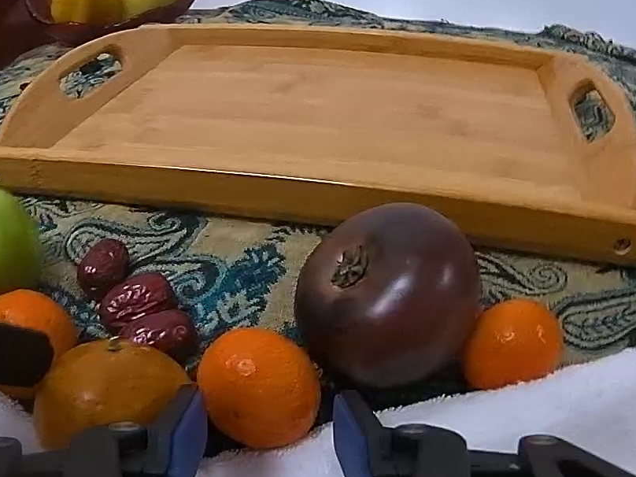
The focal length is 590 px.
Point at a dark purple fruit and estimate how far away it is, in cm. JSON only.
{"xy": [388, 286], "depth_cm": 17.5}
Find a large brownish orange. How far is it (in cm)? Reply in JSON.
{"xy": [108, 379], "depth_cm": 16.6}
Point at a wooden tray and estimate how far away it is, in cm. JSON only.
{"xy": [282, 123], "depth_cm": 33.5}
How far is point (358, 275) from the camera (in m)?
0.183
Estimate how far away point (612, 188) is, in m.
0.239
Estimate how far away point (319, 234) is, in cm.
26.2
